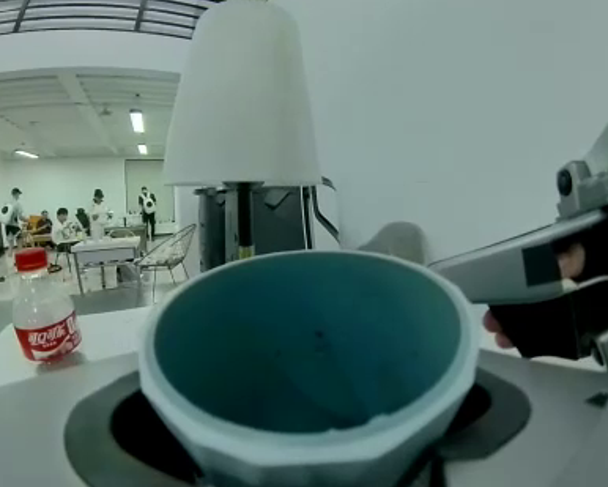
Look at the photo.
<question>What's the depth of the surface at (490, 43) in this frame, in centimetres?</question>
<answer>Depth: 76.7 centimetres.</answer>
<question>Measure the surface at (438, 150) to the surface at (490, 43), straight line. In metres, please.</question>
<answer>About 0.640 metres, straight-line.</answer>
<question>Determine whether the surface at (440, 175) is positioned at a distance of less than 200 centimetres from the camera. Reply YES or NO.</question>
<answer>YES</answer>
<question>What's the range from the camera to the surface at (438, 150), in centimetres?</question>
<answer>Around 111.9 centimetres.</answer>
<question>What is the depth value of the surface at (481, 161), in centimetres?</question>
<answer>95.8 centimetres, roughly.</answer>
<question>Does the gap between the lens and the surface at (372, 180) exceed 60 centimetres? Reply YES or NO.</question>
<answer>YES</answer>
